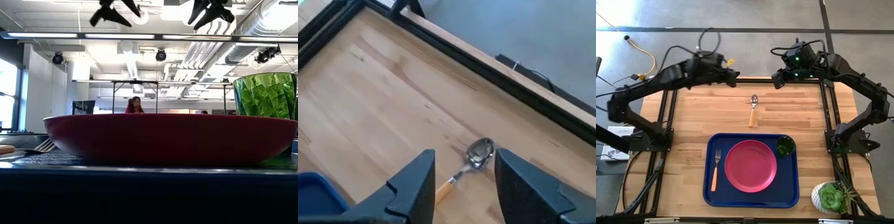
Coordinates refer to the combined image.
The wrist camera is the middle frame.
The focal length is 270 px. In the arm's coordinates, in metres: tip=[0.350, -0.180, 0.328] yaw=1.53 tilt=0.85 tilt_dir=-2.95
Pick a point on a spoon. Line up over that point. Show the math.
Spoon: at (469, 163)
Where the gripper would land: (506, 222)
Error right in the image ≈ -0.052 m
Error up in the image ≈ 0.093 m
Image right, in the arm's axes = (cos(yaw), sin(yaw)) = (cos(1.53), sin(1.53)) = (0.041, 0.999)
Image up, in the arm's axes = (-sin(yaw), cos(yaw)) = (-0.999, 0.041)
Move = error right * image right + error up * image up = -0.052 * (0.041, 0.999) + 0.093 * (-0.999, 0.041) = (-0.095, -0.048) m
Target = tip + move = (0.350, -0.180) + (-0.095, -0.048) = (0.255, -0.228) m
Distance to move = sqrt((-0.095)^2 + (-0.048)^2) = 0.106 m
Lined up to begin with (within 0.02 m)? 0.106 >= 0.02, so no
